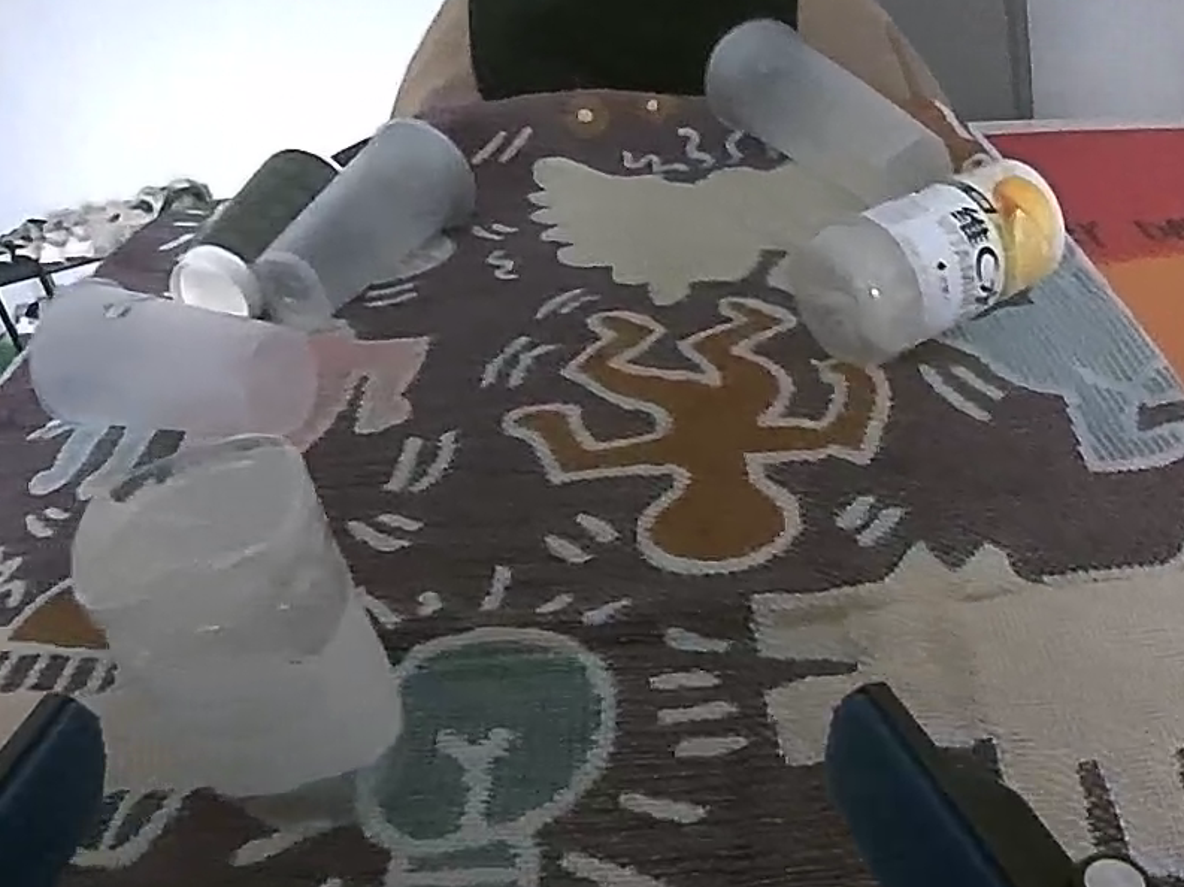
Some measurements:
To shift a zoomed-in viewing window from the labelled bottle at 772,84 over to the frosted cup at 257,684, would the window move right or left? Answer: left
If the frosted cup were pushed to the right in the image, would it end up nearer the photo's centre? Answer: yes
Suppose scene points in front of the lens get negative z values. Which object's z is the maximum of the two, the frosted cup or the labelled bottle at 772,84? Answer: the frosted cup
Would the labelled bottle at 772,84 take up more of the picture if it were relocated to the frosted cup's position? Answer: yes
If a gradient fades the image to black at its bottom edge, which of the frosted cup or the labelled bottle at 772,84 would be dimmed more? Answer: the frosted cup
